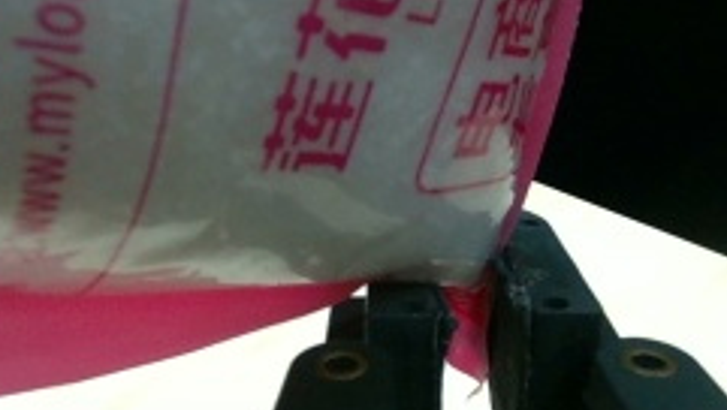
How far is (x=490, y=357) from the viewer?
3.60 inches

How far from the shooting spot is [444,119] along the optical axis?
7.1 cm

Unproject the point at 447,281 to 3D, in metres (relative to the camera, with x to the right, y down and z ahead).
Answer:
(0.011, 0.010, 0.088)

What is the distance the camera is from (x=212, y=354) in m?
0.224

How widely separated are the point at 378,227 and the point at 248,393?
0.148m

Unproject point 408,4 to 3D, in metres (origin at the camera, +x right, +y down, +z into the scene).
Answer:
(0.004, -0.019, 0.061)

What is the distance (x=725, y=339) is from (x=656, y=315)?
27mm

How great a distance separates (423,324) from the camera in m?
0.078

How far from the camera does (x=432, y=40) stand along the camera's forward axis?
65 mm

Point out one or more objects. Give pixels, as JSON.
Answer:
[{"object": "bag", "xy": [137, 79]}]

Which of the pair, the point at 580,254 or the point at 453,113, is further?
the point at 580,254

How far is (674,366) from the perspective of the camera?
70mm

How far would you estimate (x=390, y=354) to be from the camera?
0.079 m

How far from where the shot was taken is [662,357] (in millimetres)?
71

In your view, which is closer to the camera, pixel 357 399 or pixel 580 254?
pixel 357 399

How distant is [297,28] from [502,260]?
4.6 centimetres
